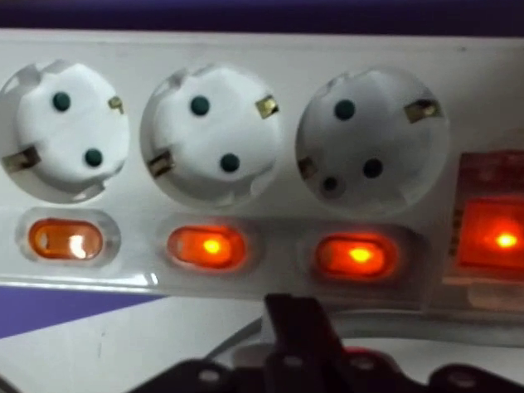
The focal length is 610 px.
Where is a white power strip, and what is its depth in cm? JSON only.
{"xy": [58, 115], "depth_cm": 18.4}
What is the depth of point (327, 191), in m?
0.177
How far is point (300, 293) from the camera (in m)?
0.177
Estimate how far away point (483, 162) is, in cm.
16.0
